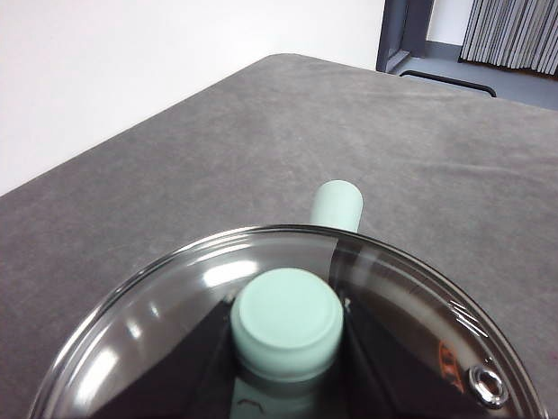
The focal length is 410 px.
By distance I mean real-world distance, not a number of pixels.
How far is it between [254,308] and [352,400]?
0.03m

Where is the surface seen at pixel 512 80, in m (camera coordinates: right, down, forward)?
(1.666, -0.920, 2.893)

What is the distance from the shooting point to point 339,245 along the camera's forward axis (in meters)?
0.18

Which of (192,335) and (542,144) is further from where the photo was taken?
(542,144)

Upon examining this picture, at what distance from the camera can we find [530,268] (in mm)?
375

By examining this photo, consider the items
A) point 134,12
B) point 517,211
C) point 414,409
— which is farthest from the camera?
point 134,12

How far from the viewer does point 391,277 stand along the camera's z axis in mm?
165

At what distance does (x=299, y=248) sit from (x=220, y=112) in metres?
0.48

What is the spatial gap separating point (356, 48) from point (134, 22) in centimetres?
84.6

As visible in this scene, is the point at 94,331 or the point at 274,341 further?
the point at 94,331

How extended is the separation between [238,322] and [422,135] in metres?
0.53

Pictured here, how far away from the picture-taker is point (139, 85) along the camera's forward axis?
576 mm

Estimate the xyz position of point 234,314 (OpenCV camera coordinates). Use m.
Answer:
(-0.012, 0.028, 0.109)

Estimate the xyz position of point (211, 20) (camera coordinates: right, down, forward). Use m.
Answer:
(-0.107, -0.300, 0.651)

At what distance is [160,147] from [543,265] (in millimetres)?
455

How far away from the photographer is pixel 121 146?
21.43 inches

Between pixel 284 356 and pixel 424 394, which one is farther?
pixel 284 356

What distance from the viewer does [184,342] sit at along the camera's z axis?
0.09 m

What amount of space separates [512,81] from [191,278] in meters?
3.33

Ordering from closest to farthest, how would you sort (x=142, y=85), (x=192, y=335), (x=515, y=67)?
(x=192, y=335), (x=142, y=85), (x=515, y=67)

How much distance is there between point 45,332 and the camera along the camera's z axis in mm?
322

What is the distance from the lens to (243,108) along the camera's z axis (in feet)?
2.08

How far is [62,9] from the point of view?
17.67 inches
